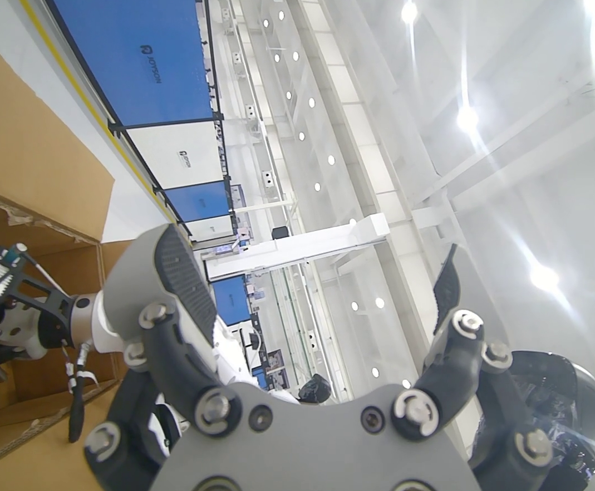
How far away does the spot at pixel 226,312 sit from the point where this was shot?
Looks like 6.634 meters.
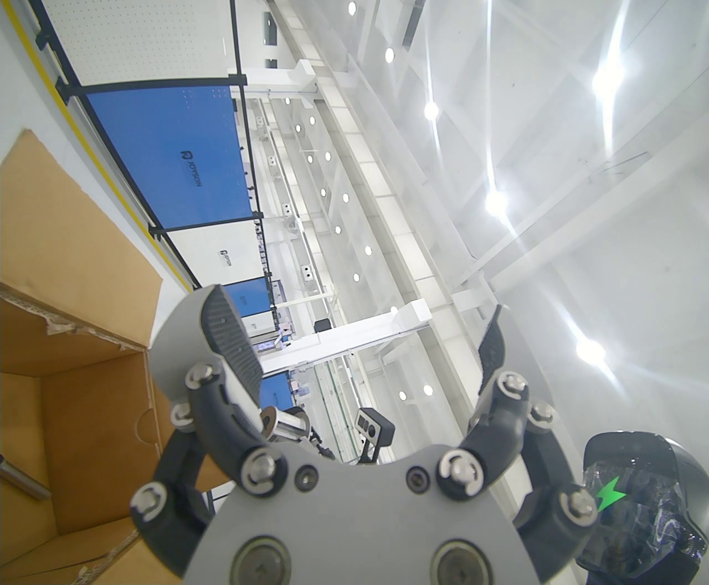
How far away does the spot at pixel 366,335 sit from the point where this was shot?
Looks like 5.927 meters.
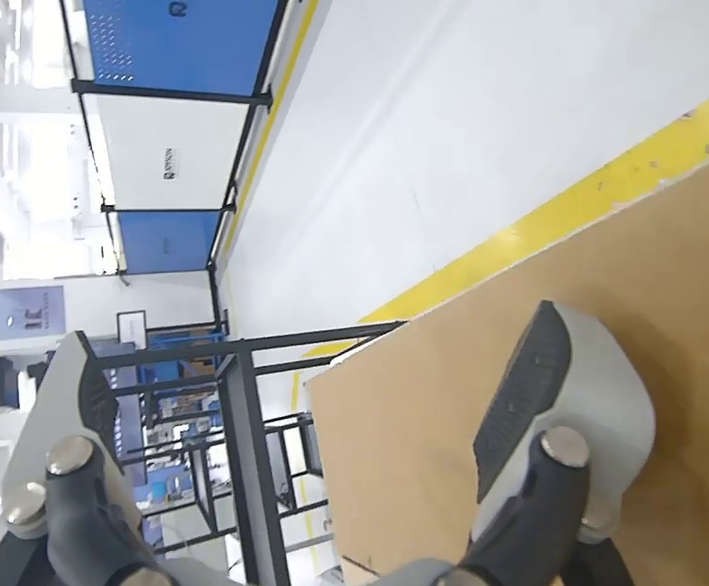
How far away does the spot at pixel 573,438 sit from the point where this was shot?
Looks like 0.074 meters.
